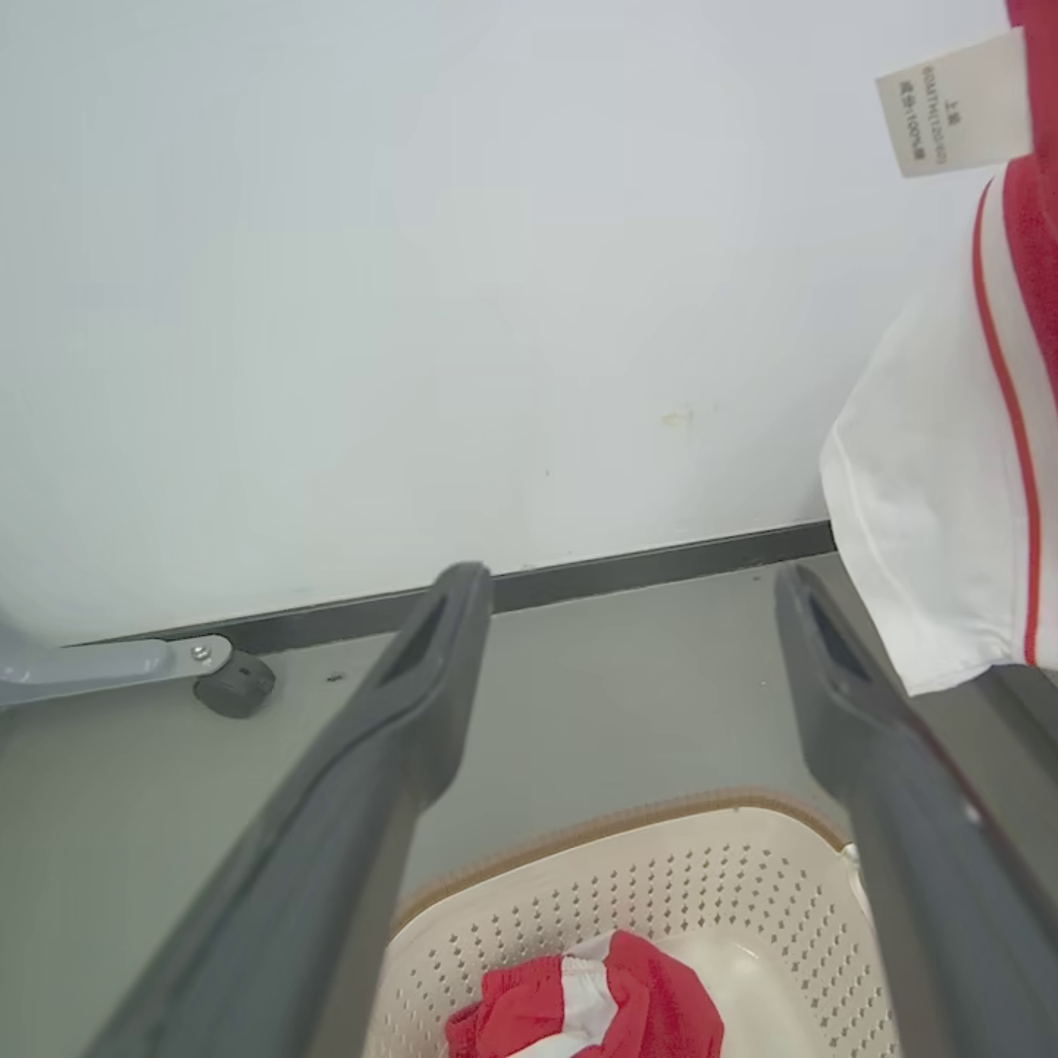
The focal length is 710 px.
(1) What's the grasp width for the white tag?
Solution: 0.030 meters
